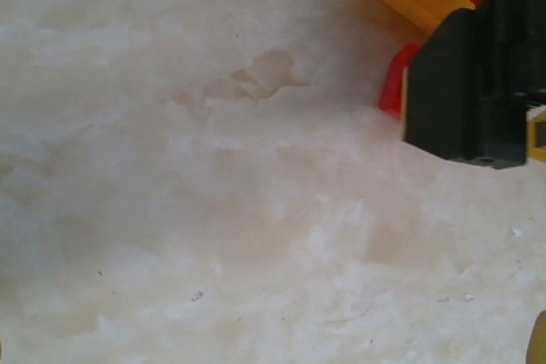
State the distance between the gripper fingertips and the red lego near (387, 95). (Unit: cm) Digits only.
23.5
